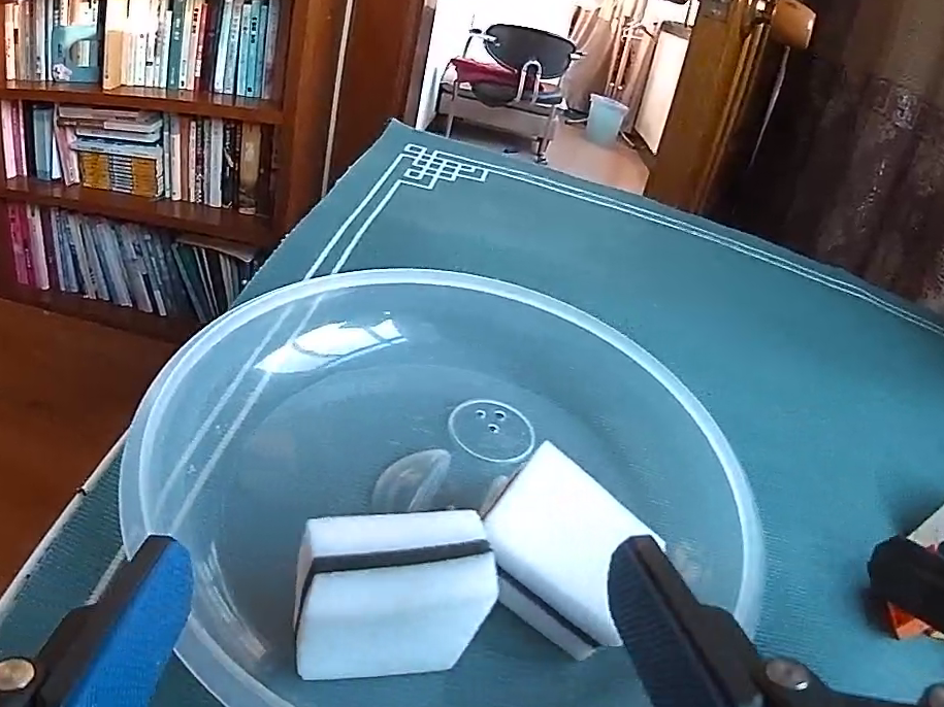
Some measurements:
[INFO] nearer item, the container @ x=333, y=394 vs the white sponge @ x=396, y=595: white sponge
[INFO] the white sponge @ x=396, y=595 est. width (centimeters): 5.0
